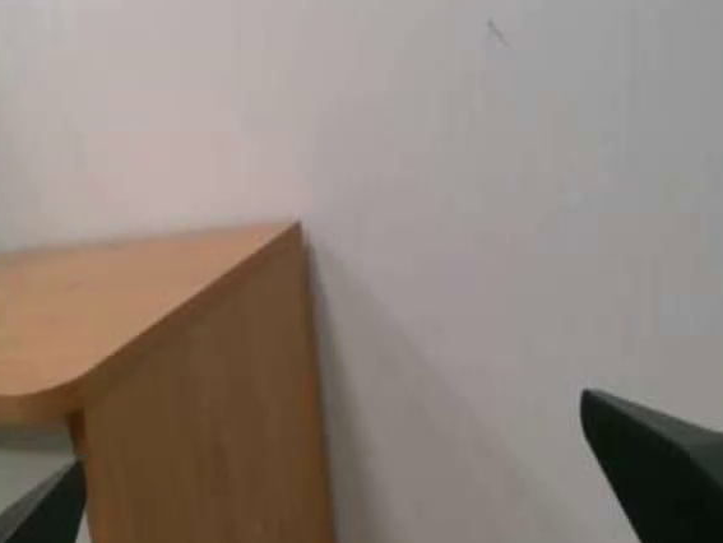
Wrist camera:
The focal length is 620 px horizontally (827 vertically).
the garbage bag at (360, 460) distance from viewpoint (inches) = Not visible.
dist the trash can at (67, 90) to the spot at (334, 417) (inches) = No trash can in this image.
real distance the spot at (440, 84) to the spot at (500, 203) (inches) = 3
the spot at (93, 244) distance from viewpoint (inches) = 26
